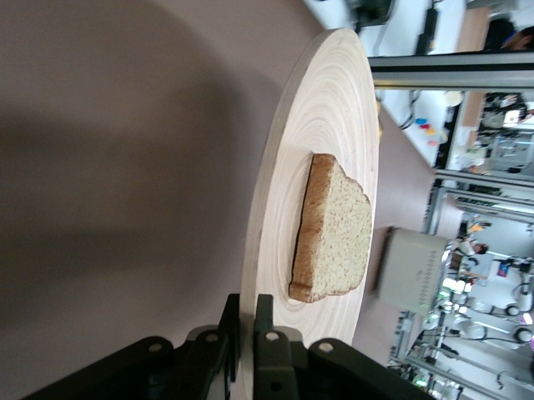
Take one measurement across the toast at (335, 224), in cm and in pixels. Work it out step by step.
Real span ≈ 10.4 cm
Edges: (323, 297), (345, 174)
Span in the image = √((345 − 323)² + (297 − 174)²) = 125 px
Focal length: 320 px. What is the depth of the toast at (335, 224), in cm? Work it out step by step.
Distance from the camera = focal length × real span / span in the image = 320 × 10.4 / 125 = 26.6 cm
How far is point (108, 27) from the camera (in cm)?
22.7
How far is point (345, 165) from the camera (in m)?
0.31
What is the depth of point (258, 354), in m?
0.11
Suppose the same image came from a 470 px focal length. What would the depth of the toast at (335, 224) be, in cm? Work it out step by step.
Distance from the camera = focal length × real span / span in the image = 470 × 10.4 / 125 = 39.1 cm
